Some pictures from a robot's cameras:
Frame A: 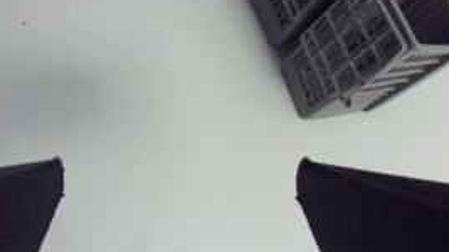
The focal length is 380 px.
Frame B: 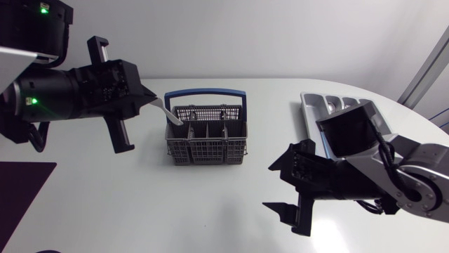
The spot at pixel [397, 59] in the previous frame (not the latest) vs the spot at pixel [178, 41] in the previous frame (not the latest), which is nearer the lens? The spot at pixel [397, 59] in the previous frame (not the latest)
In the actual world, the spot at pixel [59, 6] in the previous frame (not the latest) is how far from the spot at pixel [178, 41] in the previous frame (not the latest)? Roughly 8.9 cm
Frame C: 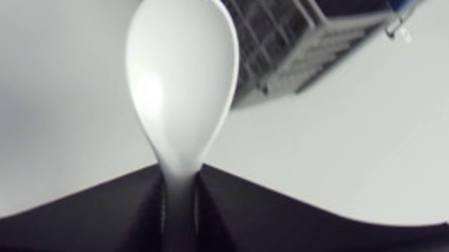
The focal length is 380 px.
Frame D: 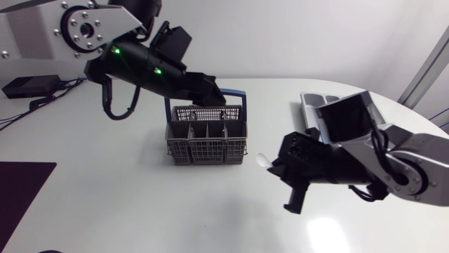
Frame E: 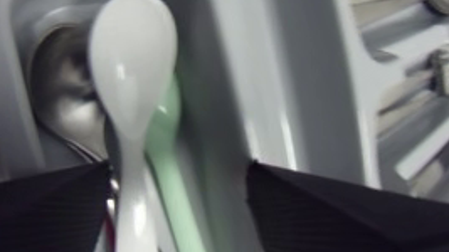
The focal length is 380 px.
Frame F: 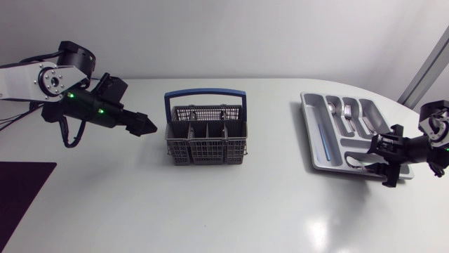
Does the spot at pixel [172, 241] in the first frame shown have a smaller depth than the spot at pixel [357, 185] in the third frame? Yep
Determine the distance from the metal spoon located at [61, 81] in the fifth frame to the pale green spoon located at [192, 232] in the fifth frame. Roughly 7.6 cm
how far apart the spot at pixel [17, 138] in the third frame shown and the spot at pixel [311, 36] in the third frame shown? Roughly 18.1 cm
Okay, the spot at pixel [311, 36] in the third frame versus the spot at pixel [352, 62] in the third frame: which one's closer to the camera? The spot at pixel [311, 36] in the third frame
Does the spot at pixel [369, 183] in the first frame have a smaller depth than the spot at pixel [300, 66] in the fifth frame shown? Yep
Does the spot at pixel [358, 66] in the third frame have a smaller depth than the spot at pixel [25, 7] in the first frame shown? Nope
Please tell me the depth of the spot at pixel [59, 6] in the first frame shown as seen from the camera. Roughly 23.9 cm
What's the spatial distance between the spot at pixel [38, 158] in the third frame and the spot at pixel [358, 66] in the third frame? Roughly 29.5 cm
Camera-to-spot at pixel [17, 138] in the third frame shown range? Roughly 20.8 cm
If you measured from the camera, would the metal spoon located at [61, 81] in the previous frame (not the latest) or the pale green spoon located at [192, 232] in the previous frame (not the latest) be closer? The metal spoon
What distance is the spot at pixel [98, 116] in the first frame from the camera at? Roughly 22.6 cm
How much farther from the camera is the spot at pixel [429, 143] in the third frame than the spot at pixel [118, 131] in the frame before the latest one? 25.3 cm
